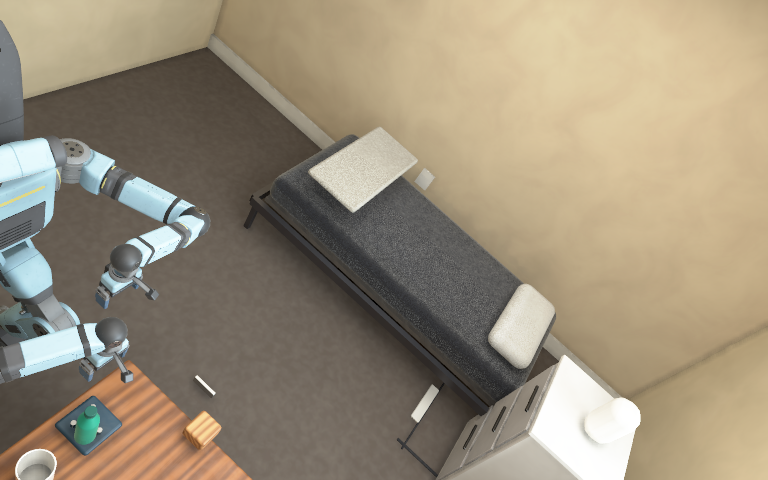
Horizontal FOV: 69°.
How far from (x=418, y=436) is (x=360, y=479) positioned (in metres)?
0.453

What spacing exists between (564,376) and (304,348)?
1.400 m

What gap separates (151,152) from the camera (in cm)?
348.3

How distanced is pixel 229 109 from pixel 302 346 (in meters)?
1.913

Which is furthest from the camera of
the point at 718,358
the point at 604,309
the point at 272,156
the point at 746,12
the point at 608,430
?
the point at 272,156

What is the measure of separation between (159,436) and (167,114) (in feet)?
8.298

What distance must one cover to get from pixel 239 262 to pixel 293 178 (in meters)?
0.593

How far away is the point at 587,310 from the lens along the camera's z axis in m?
3.767

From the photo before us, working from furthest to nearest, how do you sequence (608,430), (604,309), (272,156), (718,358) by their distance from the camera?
1. (272,156)
2. (604,309)
3. (718,358)
4. (608,430)

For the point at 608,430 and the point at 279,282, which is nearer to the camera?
the point at 608,430

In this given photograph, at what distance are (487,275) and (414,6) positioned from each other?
1.715 meters

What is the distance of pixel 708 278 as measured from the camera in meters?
3.253

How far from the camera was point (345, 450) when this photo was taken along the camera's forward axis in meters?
2.897

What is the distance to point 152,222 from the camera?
10.444 ft

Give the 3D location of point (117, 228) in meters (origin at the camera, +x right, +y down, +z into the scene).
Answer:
(-1.465, -0.063, 3.058)

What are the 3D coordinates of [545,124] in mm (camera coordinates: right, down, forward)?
(962, -688, 3314)

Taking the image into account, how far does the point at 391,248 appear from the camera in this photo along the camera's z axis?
10.708ft

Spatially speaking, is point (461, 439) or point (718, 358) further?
point (718, 358)

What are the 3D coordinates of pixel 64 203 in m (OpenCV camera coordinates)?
(-1.724, -0.197, 3.002)

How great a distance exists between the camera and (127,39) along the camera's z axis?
3.610 meters

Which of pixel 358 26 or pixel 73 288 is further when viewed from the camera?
pixel 358 26

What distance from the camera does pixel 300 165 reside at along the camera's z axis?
3346 millimetres

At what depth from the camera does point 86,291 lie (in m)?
2.771
